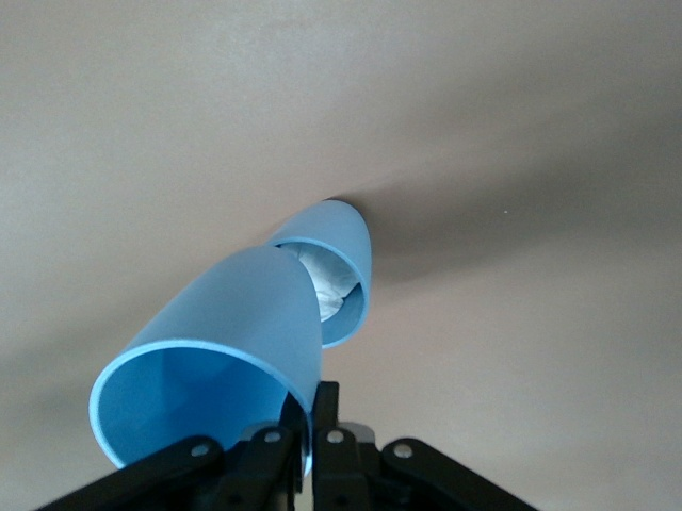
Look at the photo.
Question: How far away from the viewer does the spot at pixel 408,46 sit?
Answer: It's about 10.7 inches away.

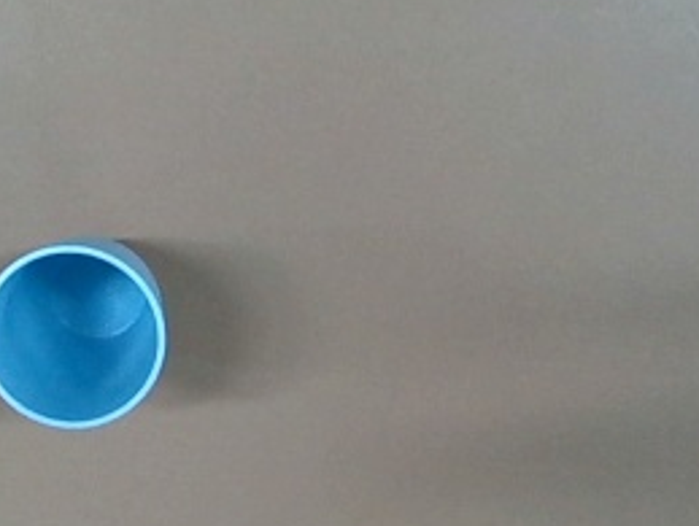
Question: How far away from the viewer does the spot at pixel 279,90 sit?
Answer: It's about 20.5 inches away.

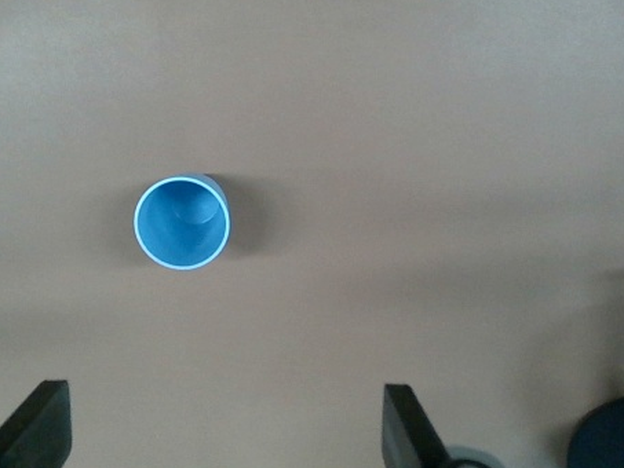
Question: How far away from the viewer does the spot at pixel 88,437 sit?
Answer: It's about 23.2 inches away.

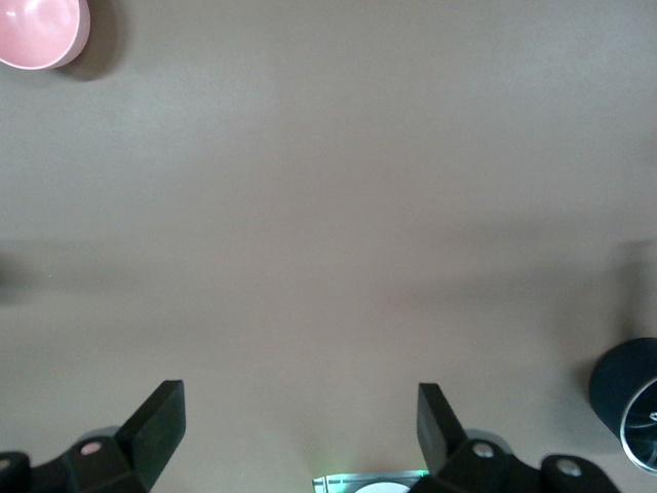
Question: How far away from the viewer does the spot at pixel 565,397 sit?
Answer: It's about 23.5 inches away.

